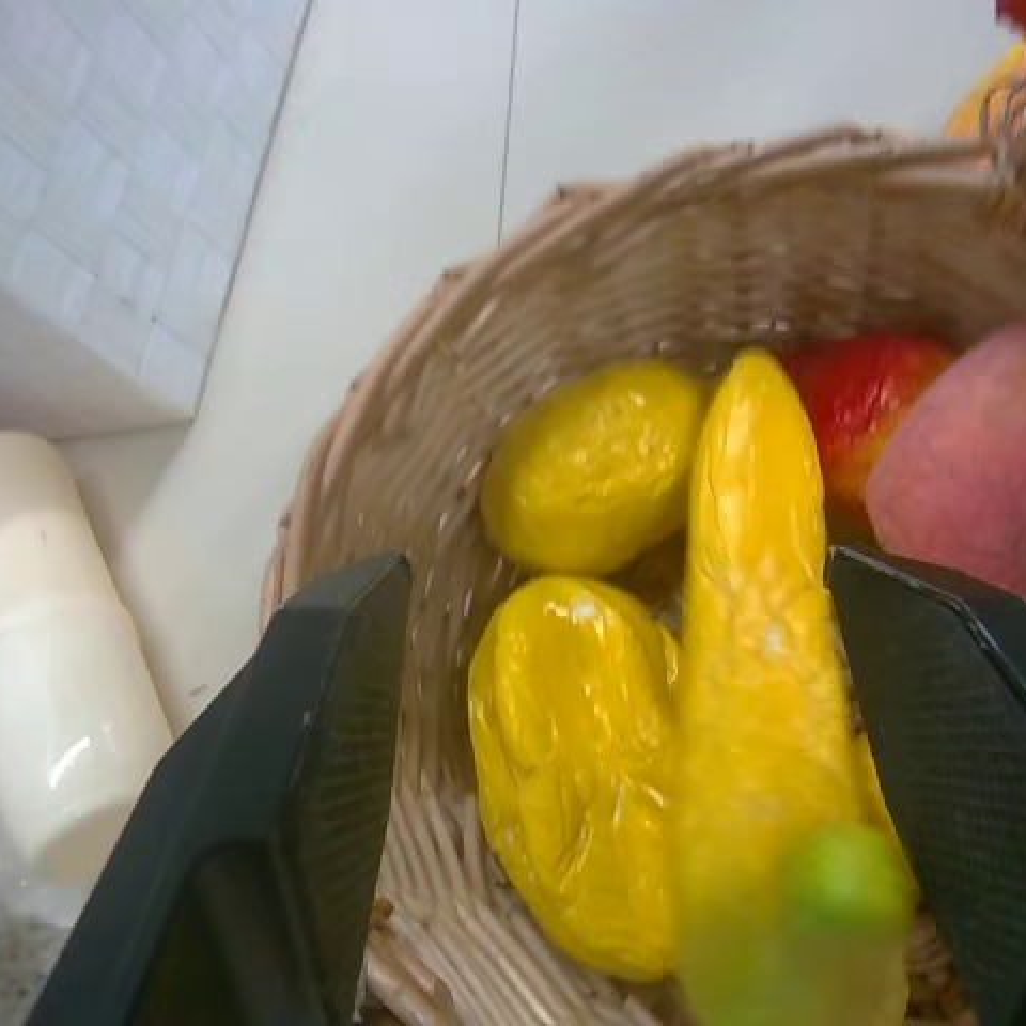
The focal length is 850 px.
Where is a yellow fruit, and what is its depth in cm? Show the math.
Position in the image: (576, 667)
Edges: (570, 953), (573, 579)
Apparent size = √((573 − 570)² + (953 − 579)²) = 374 px
Actual size ≈ 8.0 cm
Distance = focal length × actual size ÷ apparent size = 850 × 8.0 ÷ 374 = 18.2 cm
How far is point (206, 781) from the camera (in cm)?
6.1
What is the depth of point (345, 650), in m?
0.074
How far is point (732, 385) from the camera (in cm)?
19.8
